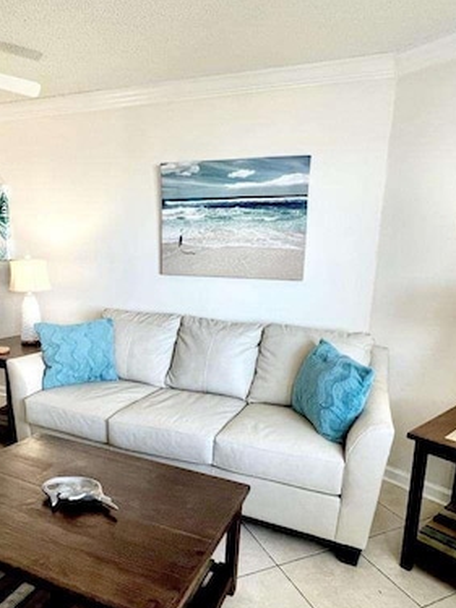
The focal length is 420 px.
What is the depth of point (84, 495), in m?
1.368
